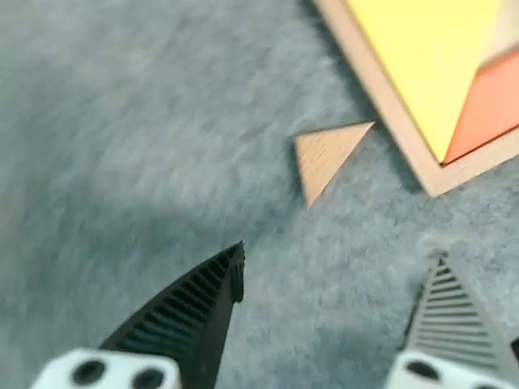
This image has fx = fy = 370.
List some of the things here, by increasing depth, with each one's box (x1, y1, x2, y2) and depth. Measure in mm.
- yellow triangle piece: [344, 0, 500, 161], 144 mm
- orange puzzle piece: [443, 51, 519, 164], 148 mm
- wooden puzzle tray: [314, 0, 519, 197], 157 mm
- wooden triangle piece: [295, 122, 375, 207], 164 mm

